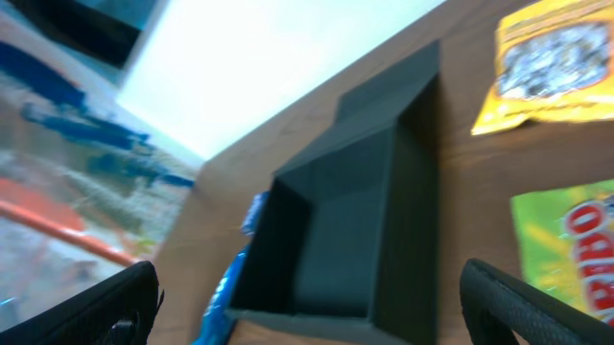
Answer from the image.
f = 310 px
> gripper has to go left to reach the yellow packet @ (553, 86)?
No.
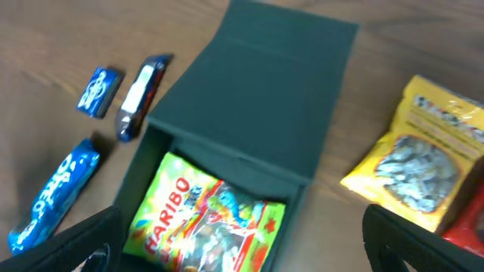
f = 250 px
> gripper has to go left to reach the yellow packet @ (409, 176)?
No.
